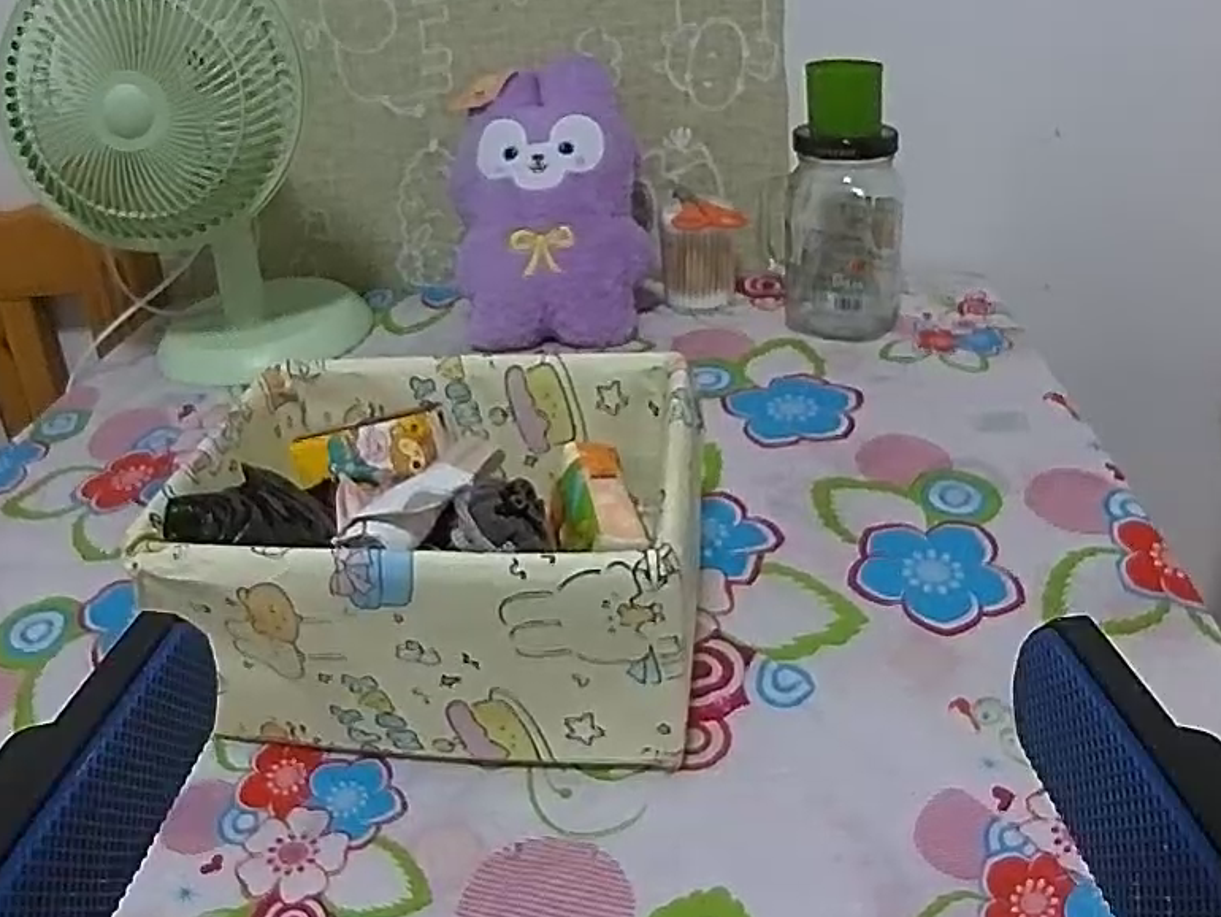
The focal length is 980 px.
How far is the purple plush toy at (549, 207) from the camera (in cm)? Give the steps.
Actual size ≈ 12.1 cm
Endpoints: (463, 223), (632, 192)
Size in pixels = √((632 - 463)² + (223 - 192)²) = 172 px
Distance from the camera = focal length · actual size / size in pixels = 980 · 12.1 / 172 = 68.9 cm
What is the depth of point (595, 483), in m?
0.40
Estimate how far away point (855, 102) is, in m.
0.61
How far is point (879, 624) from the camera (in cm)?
39.5
